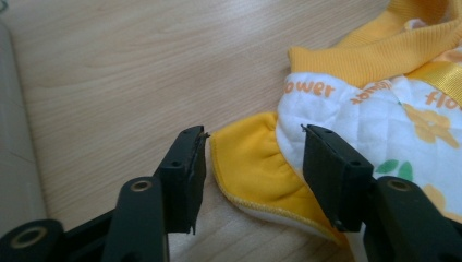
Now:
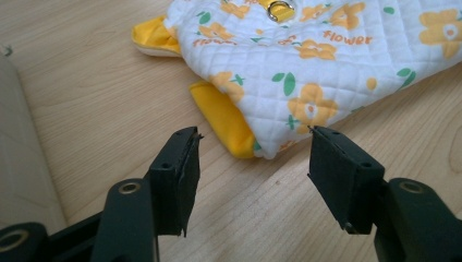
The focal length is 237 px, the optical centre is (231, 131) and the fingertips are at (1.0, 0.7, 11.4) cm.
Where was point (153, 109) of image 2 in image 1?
[179, 111]
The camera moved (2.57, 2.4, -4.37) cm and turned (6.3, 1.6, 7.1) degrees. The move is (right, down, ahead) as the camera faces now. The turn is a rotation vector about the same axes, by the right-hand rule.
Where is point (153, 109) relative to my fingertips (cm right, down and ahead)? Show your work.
Same point in image 1: (179, 111)
Lens distortion: small
Corrected for the turn = (179, 111) rotated by (-6.3, -1.6, -7.1) degrees = (172, 144)
Disparity in y = 144 − 109 = 35 px
Pixels from centre = 144 − 131 = 13 px
Depth = (focal length × move down − pixels from centre × move ahead) / disparity = (237 × 2.4 − 13 × (-4.37)) / 35 = (568.8 − (-56.81)) / 35 = 625.61 / 35 = 17.9 cm
Right of the camera = (x − centre x) × depth / focal length = (153 − 231) × 17.9 / 237 = -5.9 cm
Down from the camera = (y − centre y) × depth / focal length = (109 − 131) × 17.9 / 237 = -1.7 cm
Offset = (right, down, depth) − fingertips = (-5.9, -1.7, 17.9) − (1.0, 0.7, 11.4) = (-6.9, -2.4, 6.5) cm
If I closed now, would that point be between the fingertips? no
